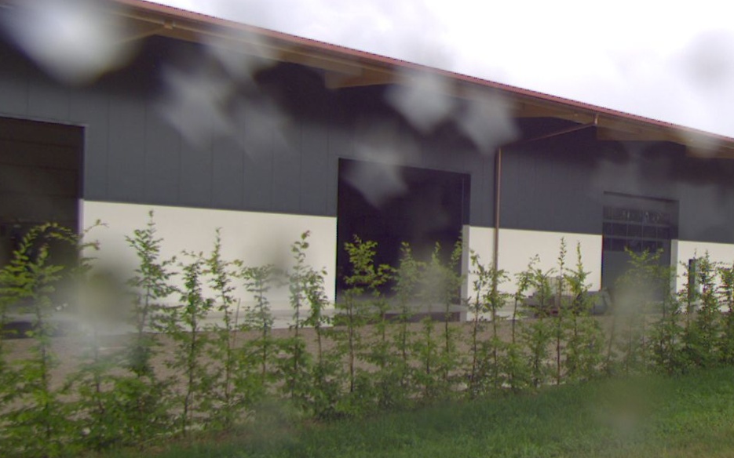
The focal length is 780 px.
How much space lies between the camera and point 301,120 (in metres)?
26.2

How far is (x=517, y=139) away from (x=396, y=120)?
5038mm

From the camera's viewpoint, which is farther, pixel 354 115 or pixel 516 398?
pixel 354 115

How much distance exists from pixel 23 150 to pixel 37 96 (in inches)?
875

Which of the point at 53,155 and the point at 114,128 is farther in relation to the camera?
the point at 53,155

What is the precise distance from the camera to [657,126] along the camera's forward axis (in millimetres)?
28882

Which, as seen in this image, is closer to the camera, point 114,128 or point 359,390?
point 359,390

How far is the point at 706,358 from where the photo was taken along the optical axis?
11255mm

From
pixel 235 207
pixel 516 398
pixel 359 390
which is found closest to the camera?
pixel 359 390

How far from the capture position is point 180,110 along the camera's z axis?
2405 cm

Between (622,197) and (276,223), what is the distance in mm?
18232

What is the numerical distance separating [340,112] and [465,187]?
631 centimetres

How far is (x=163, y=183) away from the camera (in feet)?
78.0

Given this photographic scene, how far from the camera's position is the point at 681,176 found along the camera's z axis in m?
37.7

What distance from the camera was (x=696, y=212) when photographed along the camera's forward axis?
126 feet

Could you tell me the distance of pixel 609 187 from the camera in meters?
34.7

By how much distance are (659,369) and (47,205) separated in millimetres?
38286

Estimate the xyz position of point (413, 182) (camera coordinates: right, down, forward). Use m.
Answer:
(3.38, -3.17, 55.83)

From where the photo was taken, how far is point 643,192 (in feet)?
119

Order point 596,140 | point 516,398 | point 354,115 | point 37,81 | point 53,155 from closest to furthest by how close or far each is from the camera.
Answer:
1. point 516,398
2. point 37,81
3. point 354,115
4. point 596,140
5. point 53,155

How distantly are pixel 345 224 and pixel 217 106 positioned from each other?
92.2 ft

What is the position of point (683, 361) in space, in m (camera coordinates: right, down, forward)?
(4.65, 1.87, 10.94)

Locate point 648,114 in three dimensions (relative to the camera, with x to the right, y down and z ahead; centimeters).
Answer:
(1046, -414, 2823)
